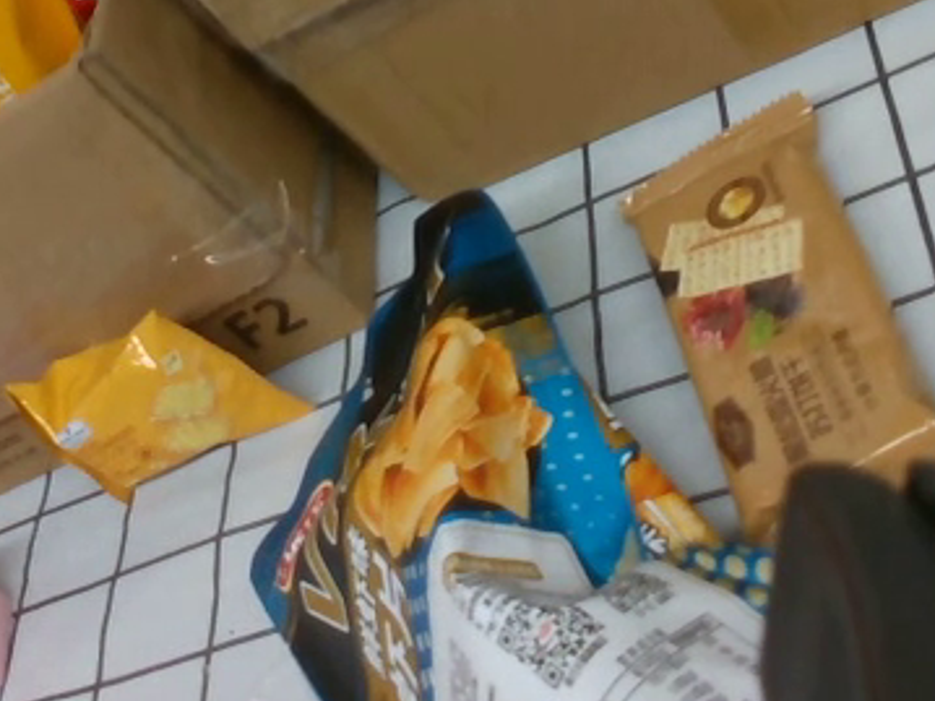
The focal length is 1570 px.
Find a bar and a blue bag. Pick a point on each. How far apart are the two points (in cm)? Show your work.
Bar: pixel (774, 319), depth ≈ 41.2 cm
Blue bag: pixel (475, 486), depth ≈ 37.8 cm
Offset in the image plane ≈ 9.0 cm
Depth offset = 41.2 - 37.8 = 3.4 cm
Distance = sqrt(offset in the image plane^2 + depth offset^2) = sqrt(9.0^2 + 3.4^2) = 9.6 cm
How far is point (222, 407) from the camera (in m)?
0.552
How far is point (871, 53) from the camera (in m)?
0.470
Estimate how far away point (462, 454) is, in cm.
38.7
